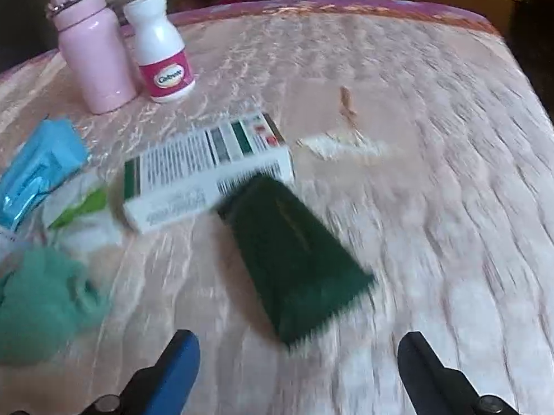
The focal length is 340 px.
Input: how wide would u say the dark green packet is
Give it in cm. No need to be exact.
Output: 4 centimetres.
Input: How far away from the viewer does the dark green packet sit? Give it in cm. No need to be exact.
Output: 15 centimetres.
